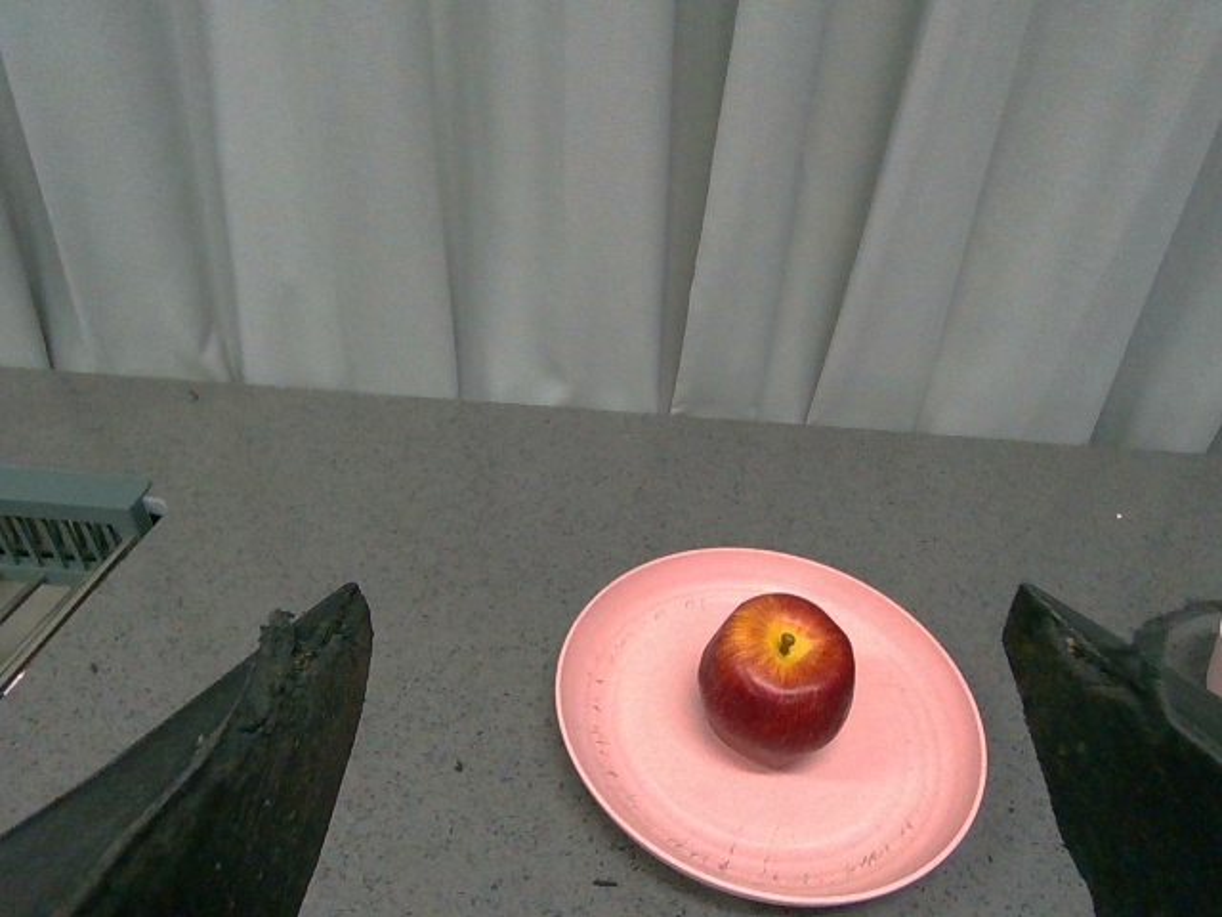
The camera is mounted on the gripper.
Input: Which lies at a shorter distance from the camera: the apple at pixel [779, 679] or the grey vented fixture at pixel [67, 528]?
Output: apple
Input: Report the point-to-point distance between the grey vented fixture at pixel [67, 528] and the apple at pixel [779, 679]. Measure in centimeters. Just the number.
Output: 54.9
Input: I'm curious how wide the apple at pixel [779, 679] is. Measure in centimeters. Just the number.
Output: 7.5
